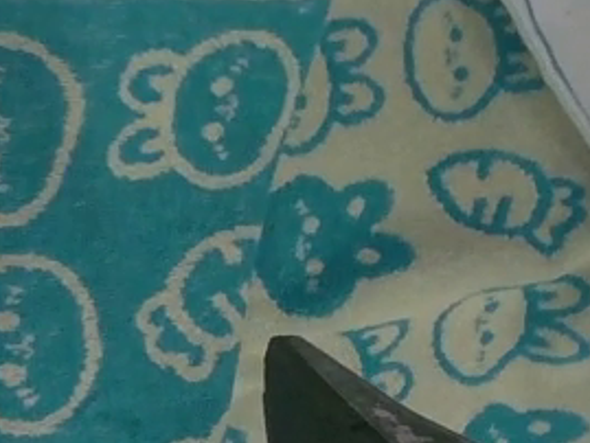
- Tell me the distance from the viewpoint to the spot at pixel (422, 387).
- about 38.0 centimetres
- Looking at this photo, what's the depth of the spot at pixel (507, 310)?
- about 40.7 centimetres
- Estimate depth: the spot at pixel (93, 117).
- about 25.2 centimetres
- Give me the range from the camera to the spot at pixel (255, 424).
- about 32.7 centimetres
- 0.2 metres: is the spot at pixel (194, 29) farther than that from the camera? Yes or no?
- yes
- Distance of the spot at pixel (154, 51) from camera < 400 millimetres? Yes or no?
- yes
